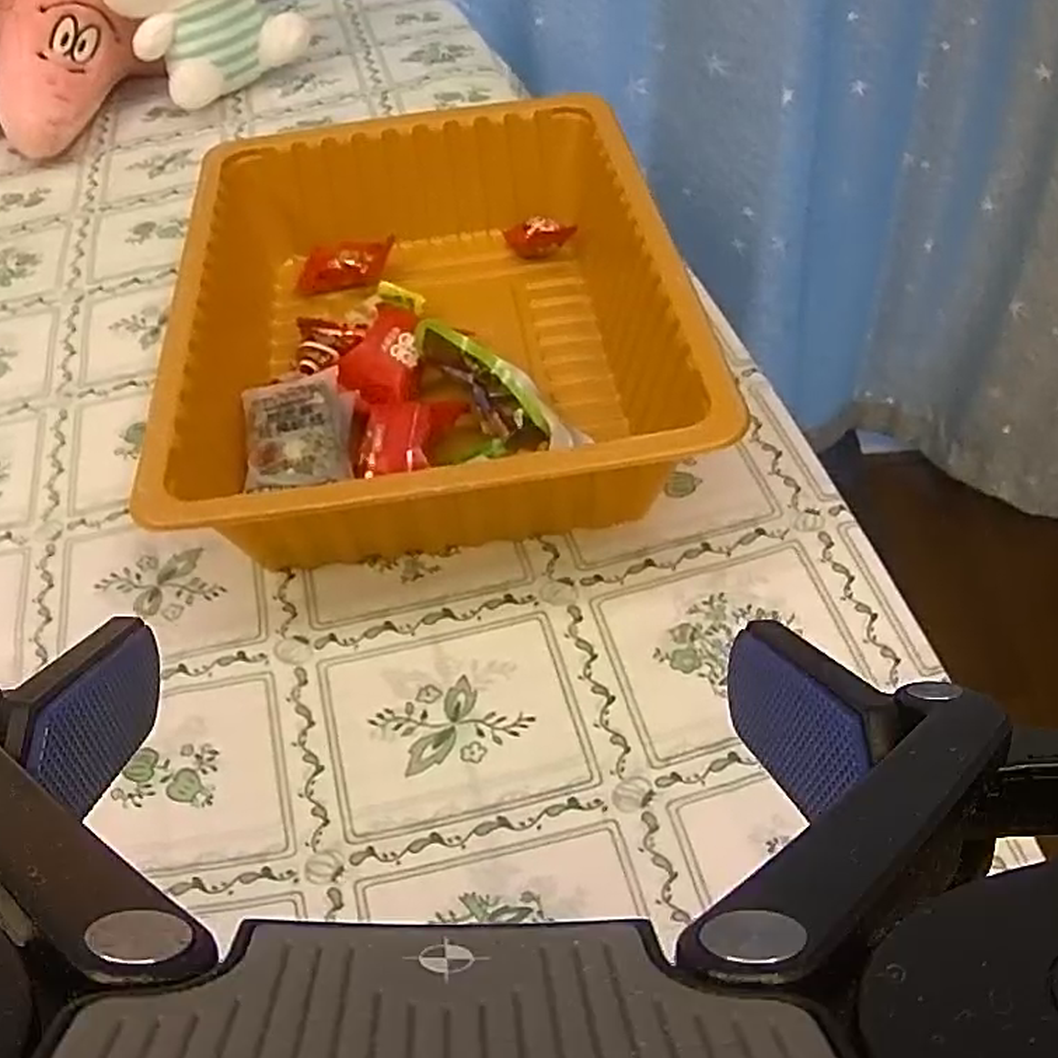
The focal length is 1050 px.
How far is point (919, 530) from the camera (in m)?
1.30
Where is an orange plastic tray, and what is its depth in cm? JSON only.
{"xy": [606, 321], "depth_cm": 48.7}
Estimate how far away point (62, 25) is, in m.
0.69
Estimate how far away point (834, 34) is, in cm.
95.7
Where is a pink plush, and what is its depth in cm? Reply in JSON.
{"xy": [62, 49], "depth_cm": 69.3}
